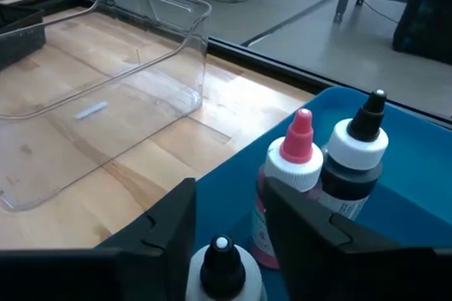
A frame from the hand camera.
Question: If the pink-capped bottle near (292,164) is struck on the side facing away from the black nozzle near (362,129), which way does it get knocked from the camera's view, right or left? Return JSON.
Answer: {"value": "right"}

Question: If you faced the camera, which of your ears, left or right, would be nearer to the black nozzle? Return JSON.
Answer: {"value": "left"}

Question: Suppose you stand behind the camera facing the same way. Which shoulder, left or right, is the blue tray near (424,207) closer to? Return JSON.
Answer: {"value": "right"}

